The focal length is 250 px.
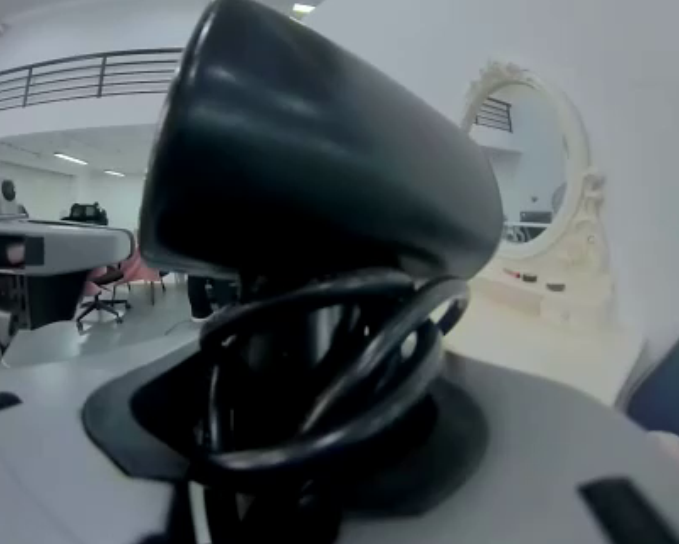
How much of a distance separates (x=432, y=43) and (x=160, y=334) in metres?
2.798

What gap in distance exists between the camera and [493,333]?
697 millimetres

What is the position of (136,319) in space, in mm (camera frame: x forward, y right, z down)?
(2118, -1984, 589)

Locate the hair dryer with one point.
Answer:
(312, 151)

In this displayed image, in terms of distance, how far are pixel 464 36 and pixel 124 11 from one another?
471.3 cm

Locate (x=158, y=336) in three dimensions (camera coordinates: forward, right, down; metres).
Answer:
(1.883, -1.499, 0.631)

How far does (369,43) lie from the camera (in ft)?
4.267

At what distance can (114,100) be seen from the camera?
2.098m

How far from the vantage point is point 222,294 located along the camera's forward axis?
229.7cm

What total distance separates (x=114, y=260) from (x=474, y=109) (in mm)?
1172

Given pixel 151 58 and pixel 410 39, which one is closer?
pixel 410 39

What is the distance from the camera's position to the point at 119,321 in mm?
2017

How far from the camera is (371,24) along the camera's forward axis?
1.231 m

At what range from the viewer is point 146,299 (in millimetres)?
2590

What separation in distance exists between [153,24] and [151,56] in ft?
1.907

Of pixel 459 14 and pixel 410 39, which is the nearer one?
pixel 459 14

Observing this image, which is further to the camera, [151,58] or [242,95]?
[151,58]

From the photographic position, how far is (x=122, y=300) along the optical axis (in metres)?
2.283
